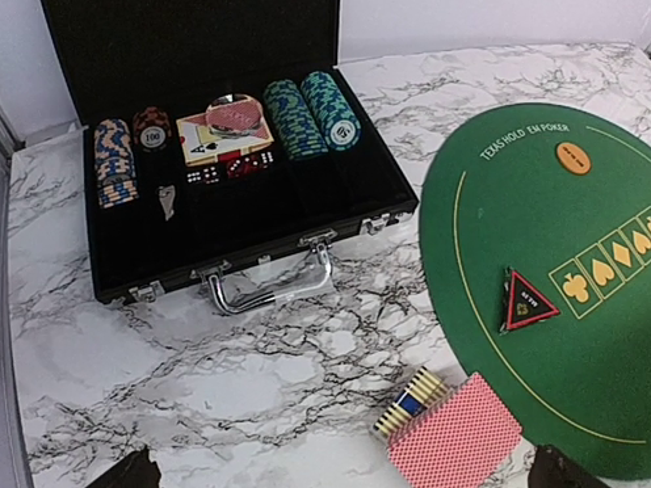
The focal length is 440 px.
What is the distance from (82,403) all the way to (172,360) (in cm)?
9.0

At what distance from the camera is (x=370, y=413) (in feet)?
1.092

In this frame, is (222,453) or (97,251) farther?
(97,251)

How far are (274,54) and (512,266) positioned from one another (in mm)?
333

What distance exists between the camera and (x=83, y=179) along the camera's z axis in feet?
1.403

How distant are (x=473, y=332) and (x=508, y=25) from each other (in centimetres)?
49.3

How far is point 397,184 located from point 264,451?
0.267 metres

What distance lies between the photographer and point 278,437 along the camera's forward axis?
319mm

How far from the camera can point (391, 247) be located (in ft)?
1.347

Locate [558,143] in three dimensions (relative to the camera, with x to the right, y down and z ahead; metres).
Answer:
(0.298, -0.130, 0.504)

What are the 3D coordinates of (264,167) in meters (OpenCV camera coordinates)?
(-0.059, -0.075, 0.424)

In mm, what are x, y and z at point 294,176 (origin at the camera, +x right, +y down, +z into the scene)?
(-30, -65, 420)

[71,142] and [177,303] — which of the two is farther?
[71,142]

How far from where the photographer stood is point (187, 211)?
40.0 centimetres

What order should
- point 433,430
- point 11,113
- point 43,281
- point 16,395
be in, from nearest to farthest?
1. point 433,430
2. point 16,395
3. point 43,281
4. point 11,113

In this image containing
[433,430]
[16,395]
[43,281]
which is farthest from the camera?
[43,281]

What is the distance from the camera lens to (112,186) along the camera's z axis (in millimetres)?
377

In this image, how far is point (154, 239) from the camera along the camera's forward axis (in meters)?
0.388

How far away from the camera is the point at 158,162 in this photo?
1.411 ft

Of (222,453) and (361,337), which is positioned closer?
(222,453)

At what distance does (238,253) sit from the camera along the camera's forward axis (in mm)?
363

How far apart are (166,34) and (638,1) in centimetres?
81.3

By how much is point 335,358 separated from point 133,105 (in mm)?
326
